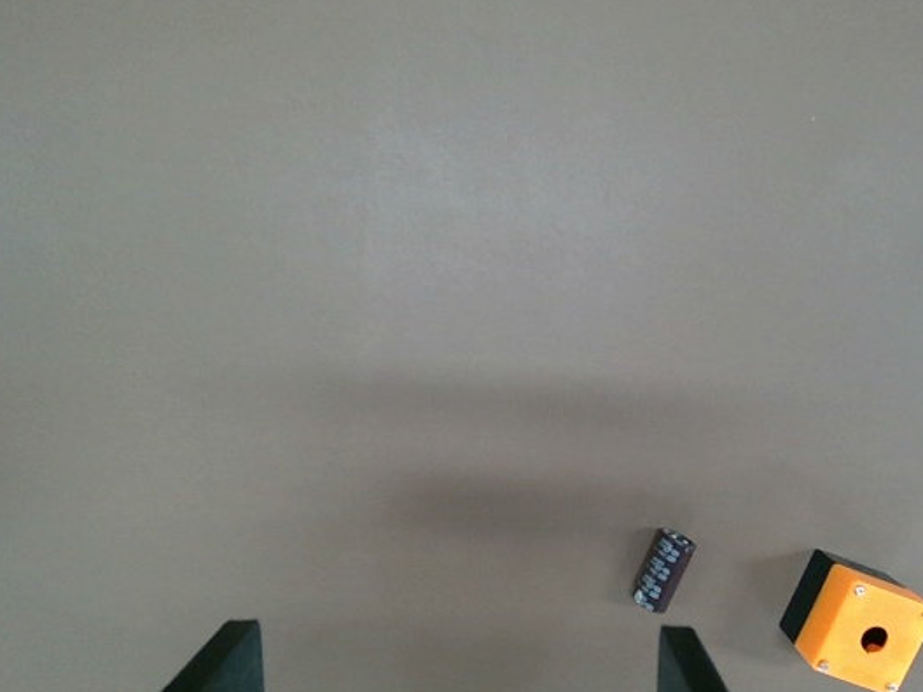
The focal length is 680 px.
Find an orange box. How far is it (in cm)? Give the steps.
Position in the image: (857, 626)
Opposite edges: (829, 675), (880, 573)
Size in the image = √((880 - 829)² + (675 - 573)²) = 114 px
True size ≈ 9.0 cm
Distance = focal length · true size / size in the image = 680 · 9.0 / 114 = 53.7 cm
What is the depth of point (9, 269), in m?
0.507
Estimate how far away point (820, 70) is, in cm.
50.2
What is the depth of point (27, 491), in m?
0.537
